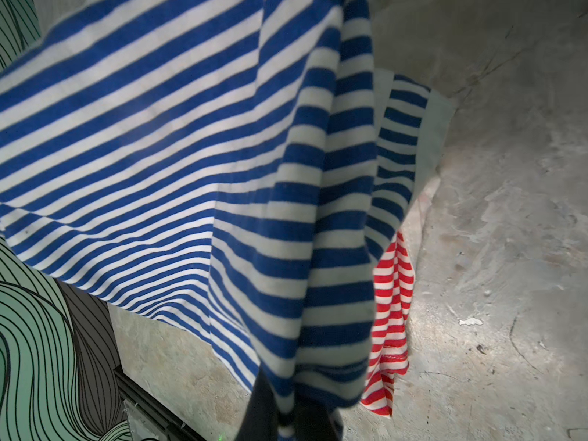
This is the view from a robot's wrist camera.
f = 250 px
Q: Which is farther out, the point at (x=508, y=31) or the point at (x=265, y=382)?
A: point at (x=508, y=31)
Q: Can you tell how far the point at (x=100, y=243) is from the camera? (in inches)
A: 5.5
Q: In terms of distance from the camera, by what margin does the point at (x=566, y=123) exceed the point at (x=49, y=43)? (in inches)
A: 1.4
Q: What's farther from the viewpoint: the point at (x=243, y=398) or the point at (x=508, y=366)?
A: point at (x=508, y=366)
